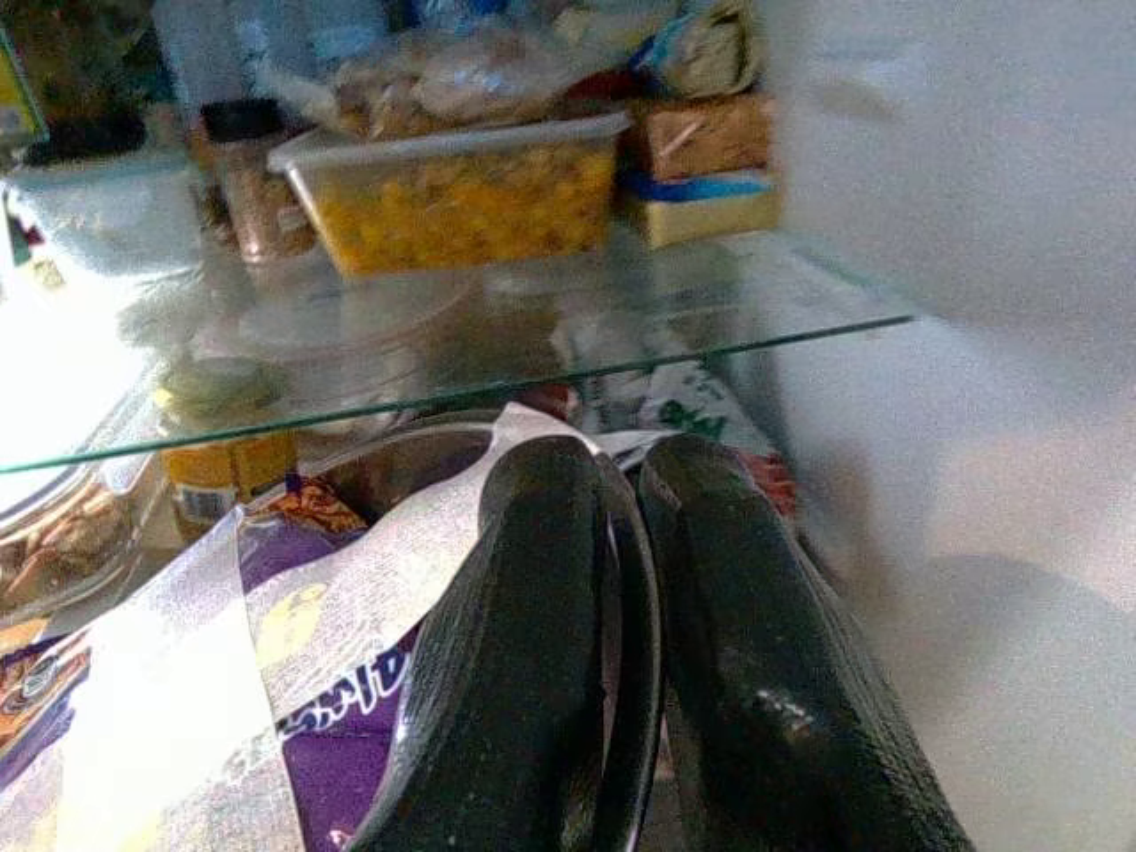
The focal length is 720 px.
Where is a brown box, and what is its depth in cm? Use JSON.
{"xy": [716, 134], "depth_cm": 34.2}
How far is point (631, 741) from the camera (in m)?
0.072
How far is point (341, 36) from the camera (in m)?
0.400
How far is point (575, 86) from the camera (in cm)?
32.4
